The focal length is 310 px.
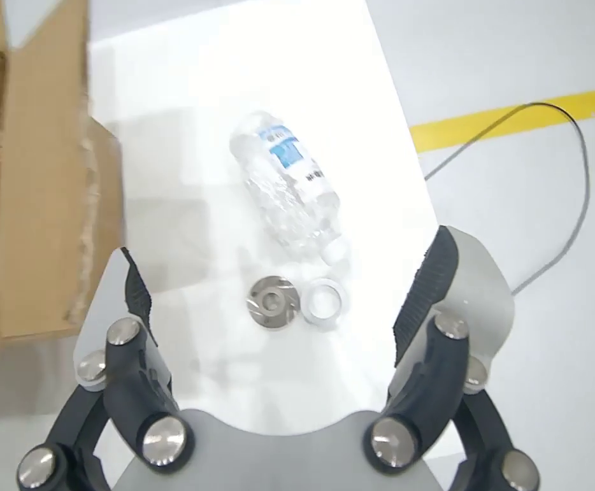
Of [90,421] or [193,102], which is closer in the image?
[90,421]

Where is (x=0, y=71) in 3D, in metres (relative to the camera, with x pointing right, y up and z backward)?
(-0.256, 0.147, -0.237)

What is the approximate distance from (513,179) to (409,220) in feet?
2.712

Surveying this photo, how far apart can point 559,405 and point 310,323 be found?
36.92 inches

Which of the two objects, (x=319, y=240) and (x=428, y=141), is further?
(x=428, y=141)

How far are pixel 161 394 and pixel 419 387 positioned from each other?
0.187ft

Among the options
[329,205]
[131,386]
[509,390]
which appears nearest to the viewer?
[131,386]

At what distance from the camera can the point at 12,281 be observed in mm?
193

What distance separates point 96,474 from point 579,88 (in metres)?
1.480

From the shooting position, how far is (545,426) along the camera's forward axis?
851mm

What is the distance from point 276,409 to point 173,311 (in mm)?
151

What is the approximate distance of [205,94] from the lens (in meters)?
0.383

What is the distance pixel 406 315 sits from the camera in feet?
0.304

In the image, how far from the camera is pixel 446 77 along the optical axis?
3.308 ft

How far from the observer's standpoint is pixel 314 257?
1.149ft

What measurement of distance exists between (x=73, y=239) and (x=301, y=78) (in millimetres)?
318

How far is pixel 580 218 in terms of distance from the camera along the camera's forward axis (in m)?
0.916

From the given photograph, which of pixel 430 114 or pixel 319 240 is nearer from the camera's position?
pixel 319 240

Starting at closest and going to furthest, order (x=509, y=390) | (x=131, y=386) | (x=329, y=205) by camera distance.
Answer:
(x=131, y=386) → (x=329, y=205) → (x=509, y=390)

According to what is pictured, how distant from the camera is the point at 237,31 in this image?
0.395 metres

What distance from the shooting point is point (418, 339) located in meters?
0.080

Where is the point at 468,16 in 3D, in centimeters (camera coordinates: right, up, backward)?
(63.3, 83.4, -104.3)

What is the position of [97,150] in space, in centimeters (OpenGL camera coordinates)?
(-23.2, 10.7, -34.4)
